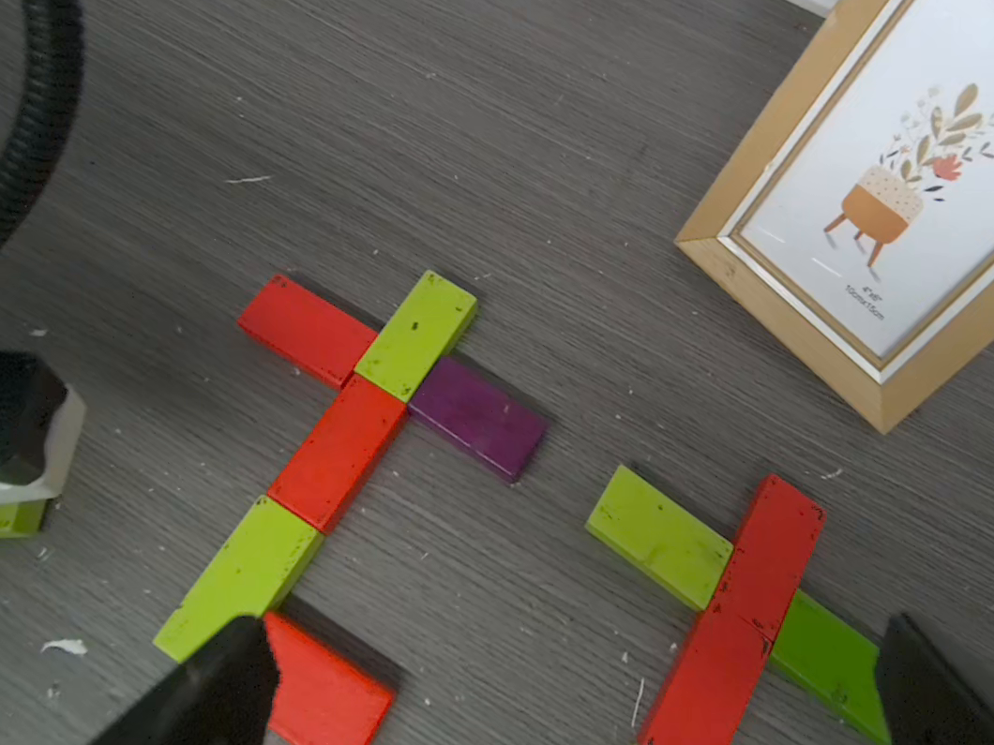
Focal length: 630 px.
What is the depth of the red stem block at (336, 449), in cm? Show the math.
Real size ≈ 3.1 cm
Edge pixels: (311, 433), (369, 472)
Apparent size = √((369 - 311)² + (472 - 433)²) = 70 px
Depth = focal length · real size / apparent size = 630 · 3.1 / 70 = 27.9 cm
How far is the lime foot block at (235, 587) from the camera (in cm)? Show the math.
Real size ≈ 3.0 cm
Edge pixels: (207, 566), (267, 611)
Apparent size = √((267 - 207)² + (611 - 566)²) = 75 px
Depth = focal length · real size / apparent size = 630 · 3.0 / 75 = 25.2 cm
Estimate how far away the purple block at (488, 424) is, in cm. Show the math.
Real size ≈ 5.9 cm
Edge pixels: (424, 381), (531, 454)
Apparent size = √((531 - 424)² + (454 - 381)²) = 130 px
Depth = focal length · real size / apparent size = 630 · 5.9 / 130 = 28.6 cm
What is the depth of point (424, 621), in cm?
26.1
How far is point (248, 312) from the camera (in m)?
0.301
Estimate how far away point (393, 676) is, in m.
0.252
